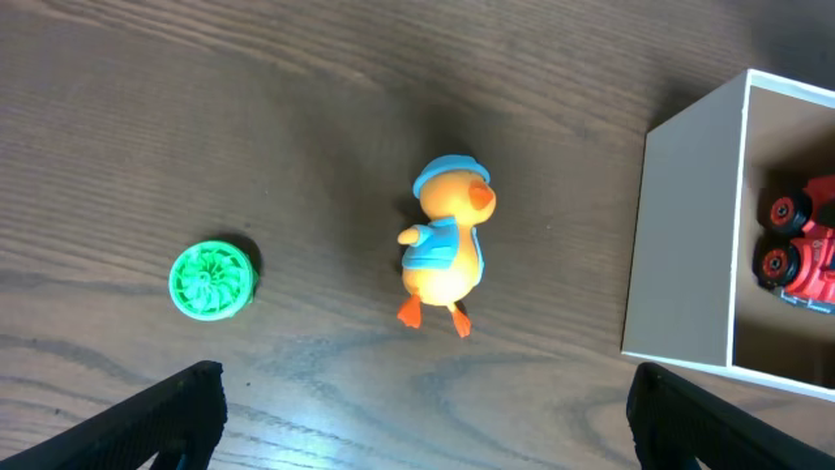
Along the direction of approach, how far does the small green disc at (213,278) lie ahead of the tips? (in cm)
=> 16 cm more.
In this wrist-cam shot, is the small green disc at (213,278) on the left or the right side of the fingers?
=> From what I can see, left.
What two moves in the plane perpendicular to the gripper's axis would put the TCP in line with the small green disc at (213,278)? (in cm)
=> Move 13 cm to the left and 7 cm down.
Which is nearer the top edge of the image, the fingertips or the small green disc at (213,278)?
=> The small green disc at (213,278) is closer to the top edge than the fingertips.
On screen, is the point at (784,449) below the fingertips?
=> Yes.
